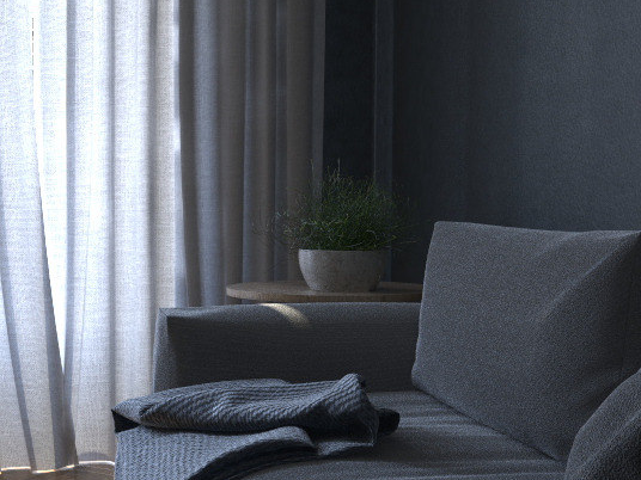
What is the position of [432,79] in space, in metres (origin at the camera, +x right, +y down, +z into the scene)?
(0.34, -0.49, 3.25)

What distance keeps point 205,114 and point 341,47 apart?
61 cm

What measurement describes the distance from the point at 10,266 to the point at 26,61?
64 cm

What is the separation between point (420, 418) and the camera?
6.72ft

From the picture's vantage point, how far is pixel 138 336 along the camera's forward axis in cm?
345

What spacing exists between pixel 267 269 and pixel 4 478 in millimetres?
1037

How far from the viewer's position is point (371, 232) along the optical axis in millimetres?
2817

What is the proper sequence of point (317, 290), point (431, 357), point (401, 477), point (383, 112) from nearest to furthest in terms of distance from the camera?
1. point (401, 477)
2. point (431, 357)
3. point (317, 290)
4. point (383, 112)

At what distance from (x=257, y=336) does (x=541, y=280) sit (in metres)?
0.78

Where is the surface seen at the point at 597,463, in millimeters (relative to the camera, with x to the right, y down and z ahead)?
(222, 180, 848)

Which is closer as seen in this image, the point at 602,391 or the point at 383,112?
the point at 602,391

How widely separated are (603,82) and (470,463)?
963mm

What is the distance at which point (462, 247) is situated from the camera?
7.10 ft

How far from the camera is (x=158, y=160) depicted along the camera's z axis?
341cm

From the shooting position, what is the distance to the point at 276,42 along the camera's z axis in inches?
140

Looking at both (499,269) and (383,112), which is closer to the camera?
(499,269)

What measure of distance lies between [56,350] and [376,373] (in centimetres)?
137

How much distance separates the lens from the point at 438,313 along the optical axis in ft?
6.89

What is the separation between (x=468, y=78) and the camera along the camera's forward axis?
9.77 ft

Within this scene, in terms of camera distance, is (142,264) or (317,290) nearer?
(317,290)

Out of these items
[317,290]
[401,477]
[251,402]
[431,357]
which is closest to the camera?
[401,477]

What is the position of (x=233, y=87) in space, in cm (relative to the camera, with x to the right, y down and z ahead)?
(-28, -50, 346)

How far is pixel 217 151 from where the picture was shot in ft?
11.5
